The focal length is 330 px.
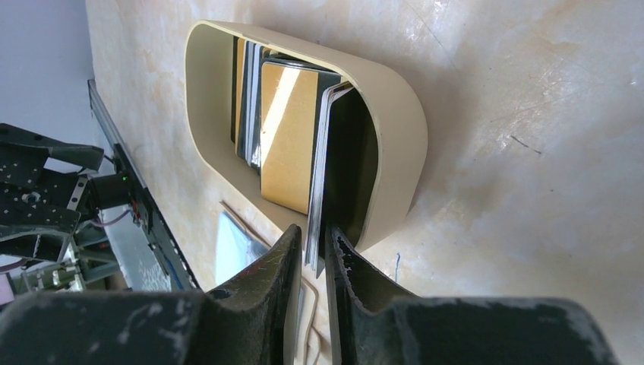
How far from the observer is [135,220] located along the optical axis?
0.665m

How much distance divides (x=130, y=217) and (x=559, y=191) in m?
0.810

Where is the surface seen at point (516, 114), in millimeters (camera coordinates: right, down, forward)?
(76, -28, 128)

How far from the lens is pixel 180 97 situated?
0.375m

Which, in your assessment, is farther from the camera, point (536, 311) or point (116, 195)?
point (116, 195)

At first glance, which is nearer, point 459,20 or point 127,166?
point 459,20

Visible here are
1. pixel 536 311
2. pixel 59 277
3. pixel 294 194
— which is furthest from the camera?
pixel 59 277

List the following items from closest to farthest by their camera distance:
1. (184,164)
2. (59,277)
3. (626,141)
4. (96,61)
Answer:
1. (626,141)
2. (184,164)
3. (96,61)
4. (59,277)

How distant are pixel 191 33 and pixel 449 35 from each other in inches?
6.61

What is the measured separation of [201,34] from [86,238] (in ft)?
12.629

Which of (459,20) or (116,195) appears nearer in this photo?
(459,20)

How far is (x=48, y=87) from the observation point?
709mm

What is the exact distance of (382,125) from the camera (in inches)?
5.10

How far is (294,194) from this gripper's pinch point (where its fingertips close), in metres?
0.057

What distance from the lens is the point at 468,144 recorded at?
0.476 ft

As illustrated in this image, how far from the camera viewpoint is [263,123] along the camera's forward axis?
0.196 meters

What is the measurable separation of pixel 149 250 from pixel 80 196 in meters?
0.293

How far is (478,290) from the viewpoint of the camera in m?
0.157

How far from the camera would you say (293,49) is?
0.153m

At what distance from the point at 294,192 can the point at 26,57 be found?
771 mm

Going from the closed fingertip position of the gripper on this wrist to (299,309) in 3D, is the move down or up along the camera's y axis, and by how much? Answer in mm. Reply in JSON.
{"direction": "down", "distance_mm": 86}

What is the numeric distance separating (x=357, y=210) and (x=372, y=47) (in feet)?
0.278

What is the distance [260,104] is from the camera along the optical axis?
0.699 feet

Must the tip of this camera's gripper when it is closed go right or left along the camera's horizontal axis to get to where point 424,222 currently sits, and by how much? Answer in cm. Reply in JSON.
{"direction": "right", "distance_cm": 5.7}

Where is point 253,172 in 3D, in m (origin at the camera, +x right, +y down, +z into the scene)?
(-0.051, -0.009, 0.243)

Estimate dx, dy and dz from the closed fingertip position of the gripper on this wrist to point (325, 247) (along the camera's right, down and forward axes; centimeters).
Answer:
(0.5, 0.5, -1.4)

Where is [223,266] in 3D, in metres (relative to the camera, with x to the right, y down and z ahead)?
(-0.112, 0.092, 0.370)
